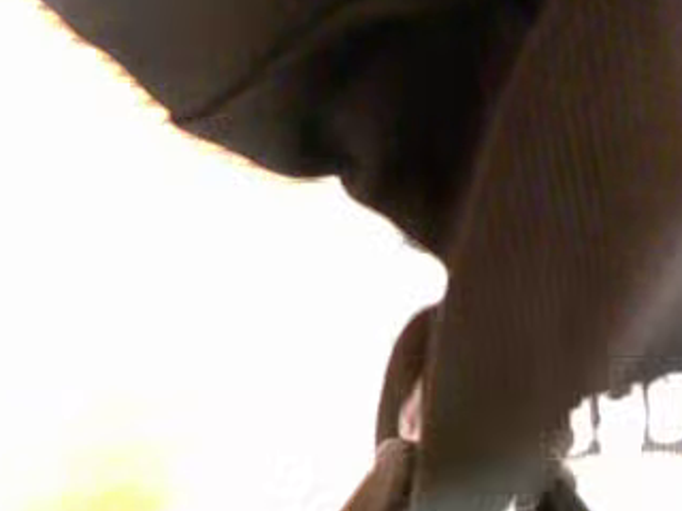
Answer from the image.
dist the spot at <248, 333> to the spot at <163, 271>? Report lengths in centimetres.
around 2.3 centimetres

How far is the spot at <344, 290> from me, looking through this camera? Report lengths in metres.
around 0.150 metres

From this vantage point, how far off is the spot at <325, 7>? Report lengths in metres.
around 0.115 metres

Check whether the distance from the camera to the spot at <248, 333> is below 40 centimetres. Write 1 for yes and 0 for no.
1

